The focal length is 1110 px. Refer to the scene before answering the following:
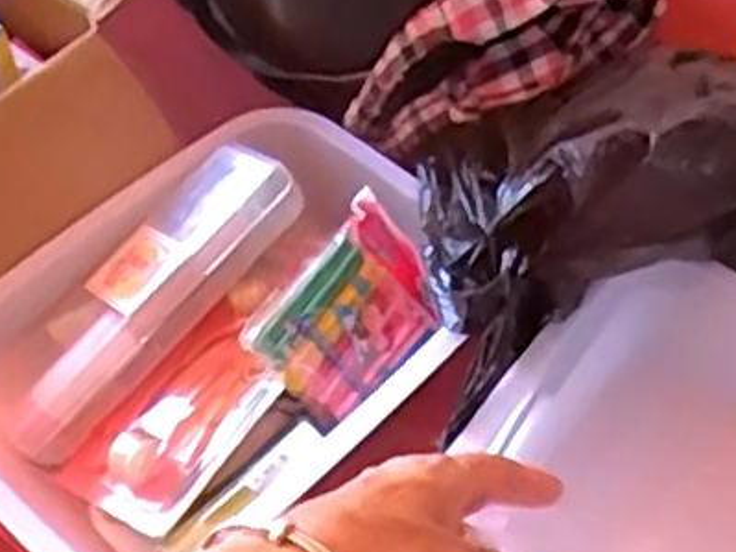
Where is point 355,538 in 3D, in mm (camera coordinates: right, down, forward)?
(-4, 72, 304)

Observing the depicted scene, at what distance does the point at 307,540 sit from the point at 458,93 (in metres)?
0.436

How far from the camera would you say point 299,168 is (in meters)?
0.684

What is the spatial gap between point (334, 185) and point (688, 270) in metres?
0.218

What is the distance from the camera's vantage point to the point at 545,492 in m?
0.398

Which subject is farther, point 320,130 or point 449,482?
point 320,130

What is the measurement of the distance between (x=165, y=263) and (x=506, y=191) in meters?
0.204

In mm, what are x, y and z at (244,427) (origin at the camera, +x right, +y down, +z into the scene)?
(-67, 82, 605)

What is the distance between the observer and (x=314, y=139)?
68.2 cm

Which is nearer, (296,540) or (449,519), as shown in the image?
(296,540)

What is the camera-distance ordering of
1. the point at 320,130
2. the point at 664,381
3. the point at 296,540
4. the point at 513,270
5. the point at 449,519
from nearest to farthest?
1. the point at 296,540
2. the point at 449,519
3. the point at 513,270
4. the point at 664,381
5. the point at 320,130

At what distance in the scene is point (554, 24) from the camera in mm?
704

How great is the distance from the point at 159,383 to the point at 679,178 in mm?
312

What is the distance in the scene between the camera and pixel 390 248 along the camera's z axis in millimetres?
646

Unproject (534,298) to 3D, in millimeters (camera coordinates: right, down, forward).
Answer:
(84, 11, 556)

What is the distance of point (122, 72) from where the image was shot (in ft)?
2.327

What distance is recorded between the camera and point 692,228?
563 mm

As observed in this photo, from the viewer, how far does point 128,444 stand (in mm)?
580

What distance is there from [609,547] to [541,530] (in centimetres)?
4.0

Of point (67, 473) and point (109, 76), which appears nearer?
point (67, 473)

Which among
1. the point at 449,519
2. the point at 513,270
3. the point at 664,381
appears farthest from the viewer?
the point at 664,381

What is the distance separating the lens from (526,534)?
61.4 centimetres

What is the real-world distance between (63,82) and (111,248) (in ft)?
0.335
